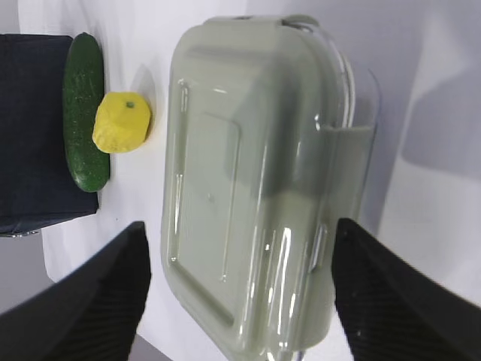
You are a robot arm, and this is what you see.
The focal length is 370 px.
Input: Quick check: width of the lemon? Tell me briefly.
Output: A grasp on the lemon requires a jaw opening of about 4.3 centimetres.
